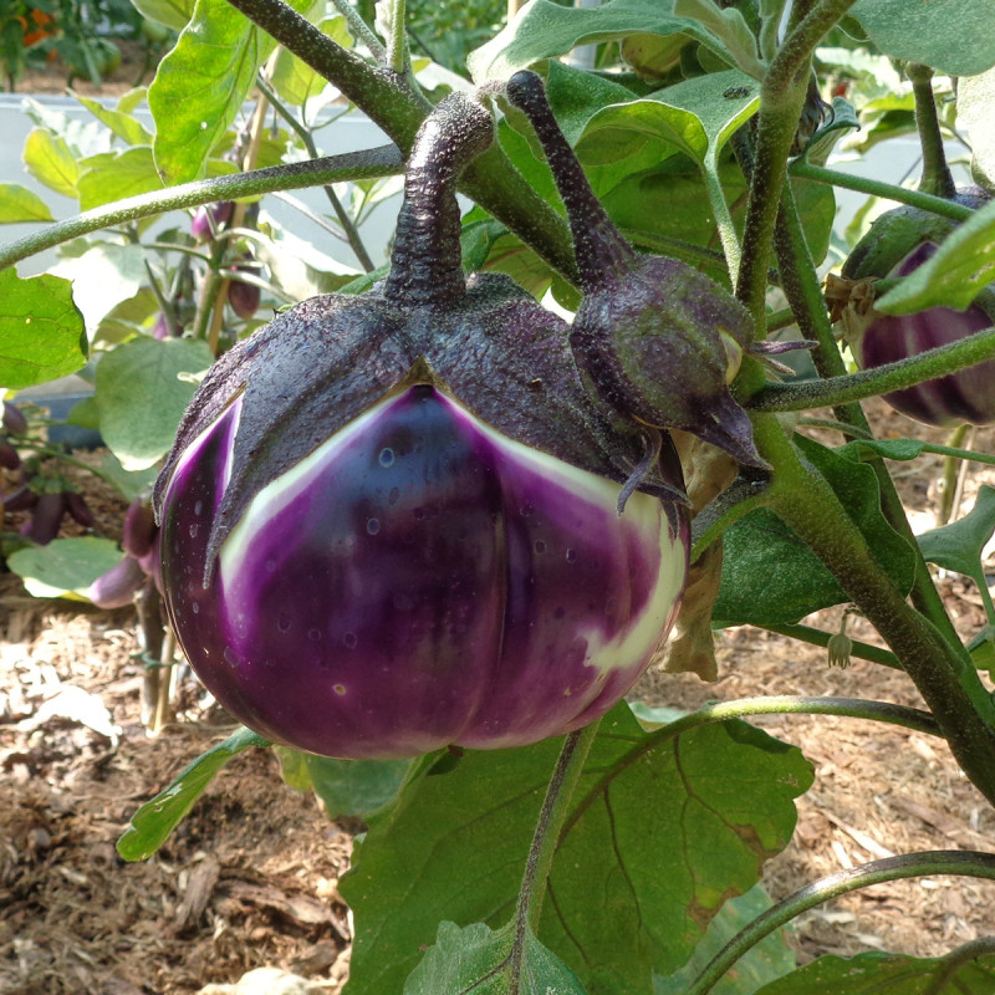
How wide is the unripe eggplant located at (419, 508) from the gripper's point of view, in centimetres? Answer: around 11.3cm
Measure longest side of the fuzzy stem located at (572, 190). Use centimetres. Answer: around 5.0cm
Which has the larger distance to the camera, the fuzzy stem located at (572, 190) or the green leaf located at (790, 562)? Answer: the green leaf
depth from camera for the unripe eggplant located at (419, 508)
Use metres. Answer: around 0.365m
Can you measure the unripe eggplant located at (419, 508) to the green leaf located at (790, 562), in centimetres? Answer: around 19.1cm
